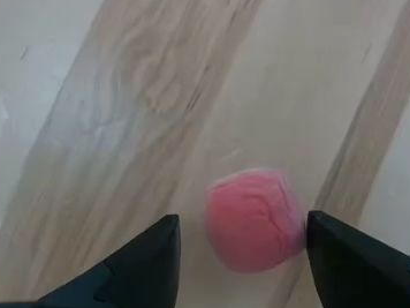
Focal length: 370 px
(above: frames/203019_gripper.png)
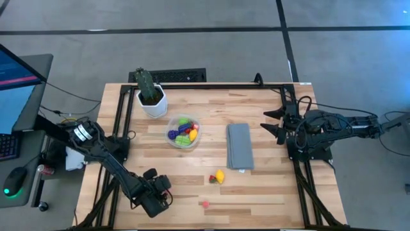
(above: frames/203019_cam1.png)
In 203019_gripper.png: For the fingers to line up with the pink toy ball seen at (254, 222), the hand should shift 0.2 inches right.
